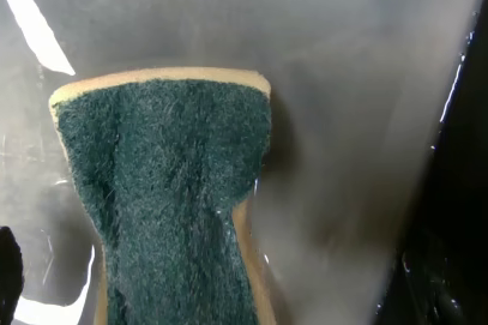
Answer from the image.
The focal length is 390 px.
> Along the approach axis only, how far from the fingertips to the grey metal tray @ (309, 37)?
4.3 cm
> what correction lines the end effector up with the sponge @ (167, 194)? horizontal and vertical
Left: 1.0 cm and up: 1.6 cm
> Which way to the grey metal tray @ (309, 37) from the tool tip, left or right?
Right
